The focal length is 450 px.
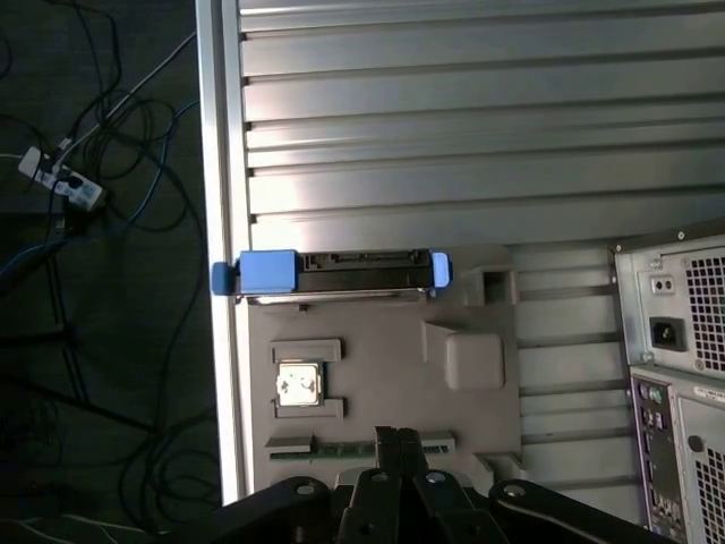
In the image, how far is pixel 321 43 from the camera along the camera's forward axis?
1.250 feet

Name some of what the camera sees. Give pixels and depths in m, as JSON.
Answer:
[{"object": "grey fixture plate", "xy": [386, 373], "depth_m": 0.363}, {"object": "disk", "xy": [341, 265], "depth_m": 0.219}, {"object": "power strip", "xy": [61, 183], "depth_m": 1.145}, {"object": "square metal chip", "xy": [300, 382], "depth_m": 0.350}, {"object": "computer case", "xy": [680, 364], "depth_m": 0.322}, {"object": "narrow green board", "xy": [324, 449], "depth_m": 0.349}]

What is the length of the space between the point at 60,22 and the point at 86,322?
2.665 ft

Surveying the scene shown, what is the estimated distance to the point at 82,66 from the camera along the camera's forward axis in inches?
47.13

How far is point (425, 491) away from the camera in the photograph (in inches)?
4.21

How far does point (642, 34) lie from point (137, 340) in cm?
121.0

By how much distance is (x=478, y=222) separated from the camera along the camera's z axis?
1.230ft

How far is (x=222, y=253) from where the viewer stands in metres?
0.37

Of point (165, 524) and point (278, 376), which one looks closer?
point (278, 376)

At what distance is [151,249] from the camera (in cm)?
118.4

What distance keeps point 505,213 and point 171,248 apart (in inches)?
40.28

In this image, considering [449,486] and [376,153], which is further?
[376,153]

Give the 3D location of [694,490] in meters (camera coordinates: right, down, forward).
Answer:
(0.225, 0.144, 0.300)

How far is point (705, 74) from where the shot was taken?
14.99 inches

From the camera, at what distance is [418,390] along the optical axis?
363 millimetres

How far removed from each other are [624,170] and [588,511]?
0.36m

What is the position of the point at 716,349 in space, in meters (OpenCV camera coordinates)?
(0.234, 0.048, 0.292)

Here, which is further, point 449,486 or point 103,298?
point 103,298
